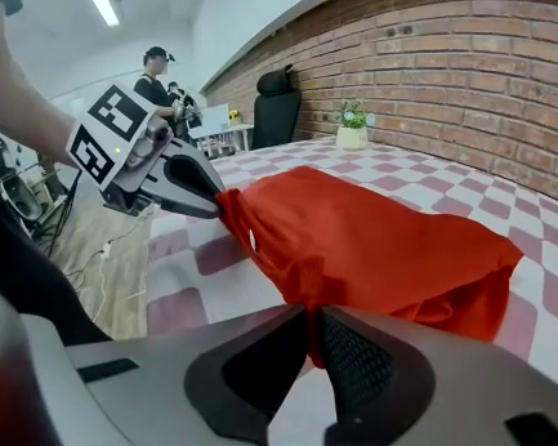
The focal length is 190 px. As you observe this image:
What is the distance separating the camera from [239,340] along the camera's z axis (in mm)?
73

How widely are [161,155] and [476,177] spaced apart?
68.3cm

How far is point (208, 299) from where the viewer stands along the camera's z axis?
198 mm

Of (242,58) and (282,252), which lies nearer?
(282,252)

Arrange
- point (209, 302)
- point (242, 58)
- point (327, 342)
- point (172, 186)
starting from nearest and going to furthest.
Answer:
point (327, 342), point (209, 302), point (172, 186), point (242, 58)

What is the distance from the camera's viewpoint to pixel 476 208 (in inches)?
9.75

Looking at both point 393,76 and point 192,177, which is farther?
point 393,76

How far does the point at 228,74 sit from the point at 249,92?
0.749m

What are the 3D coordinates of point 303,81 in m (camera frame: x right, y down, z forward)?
(0.115, -0.824, 0.972)

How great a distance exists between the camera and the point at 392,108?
0.586 meters

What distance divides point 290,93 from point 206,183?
997 millimetres

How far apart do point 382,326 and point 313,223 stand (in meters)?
0.163

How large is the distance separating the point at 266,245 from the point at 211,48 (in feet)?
9.486

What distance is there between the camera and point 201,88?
10.107ft

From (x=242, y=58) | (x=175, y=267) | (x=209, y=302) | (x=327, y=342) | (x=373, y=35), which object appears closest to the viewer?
(x=327, y=342)

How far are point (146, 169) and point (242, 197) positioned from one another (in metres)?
0.119

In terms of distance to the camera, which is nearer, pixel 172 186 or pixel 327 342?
pixel 327 342

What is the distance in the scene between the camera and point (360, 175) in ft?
1.385

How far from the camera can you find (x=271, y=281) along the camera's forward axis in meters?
0.208

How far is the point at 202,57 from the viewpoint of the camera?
7.961 ft

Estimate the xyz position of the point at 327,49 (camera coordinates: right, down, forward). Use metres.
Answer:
(0.203, -0.844, 0.724)

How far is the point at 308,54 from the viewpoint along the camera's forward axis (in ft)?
2.765

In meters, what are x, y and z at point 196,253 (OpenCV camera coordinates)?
(-0.112, 0.041, 0.262)
